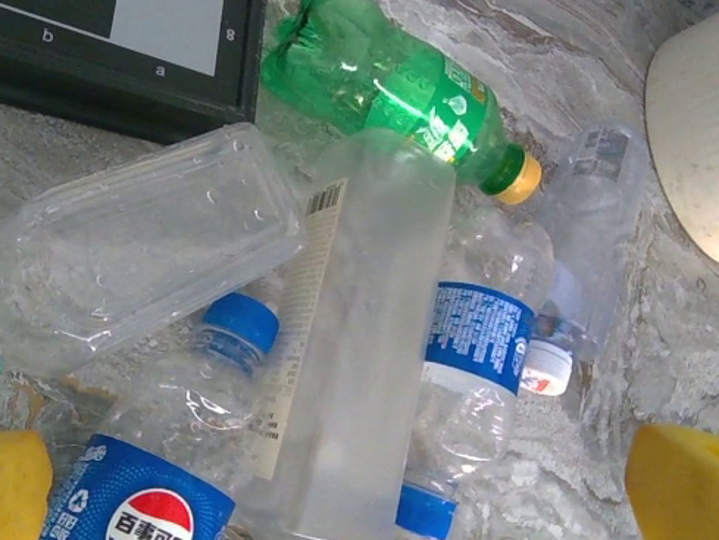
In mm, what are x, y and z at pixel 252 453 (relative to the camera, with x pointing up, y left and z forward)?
(-67, 39, 211)

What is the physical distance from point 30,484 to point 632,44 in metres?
0.542

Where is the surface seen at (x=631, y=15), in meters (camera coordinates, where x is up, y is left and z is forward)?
(0.219, -0.234, 0.498)

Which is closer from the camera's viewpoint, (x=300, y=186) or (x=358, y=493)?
(x=358, y=493)

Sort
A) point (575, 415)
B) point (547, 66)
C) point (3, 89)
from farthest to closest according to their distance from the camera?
point (547, 66)
point (575, 415)
point (3, 89)

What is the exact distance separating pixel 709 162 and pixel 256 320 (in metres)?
0.387

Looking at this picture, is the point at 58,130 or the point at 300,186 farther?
the point at 300,186

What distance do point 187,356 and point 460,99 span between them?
16.9 centimetres

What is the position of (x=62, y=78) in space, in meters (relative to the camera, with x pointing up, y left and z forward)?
(0.068, 0.105, 0.195)

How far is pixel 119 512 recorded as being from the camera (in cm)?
17.1

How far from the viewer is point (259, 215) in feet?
0.686

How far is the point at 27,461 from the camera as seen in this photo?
0.087 metres

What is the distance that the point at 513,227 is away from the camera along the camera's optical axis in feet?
0.963

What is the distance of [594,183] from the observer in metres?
0.350

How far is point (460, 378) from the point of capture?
26.2cm

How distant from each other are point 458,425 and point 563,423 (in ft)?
0.476

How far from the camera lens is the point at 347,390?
0.225m

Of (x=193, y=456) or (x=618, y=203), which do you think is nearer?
(x=193, y=456)

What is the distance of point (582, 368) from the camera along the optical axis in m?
0.391

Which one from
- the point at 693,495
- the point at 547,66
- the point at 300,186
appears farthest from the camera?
the point at 547,66

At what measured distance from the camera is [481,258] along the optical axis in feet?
0.923

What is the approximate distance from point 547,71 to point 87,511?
39.4 centimetres

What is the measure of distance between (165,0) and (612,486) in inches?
15.17
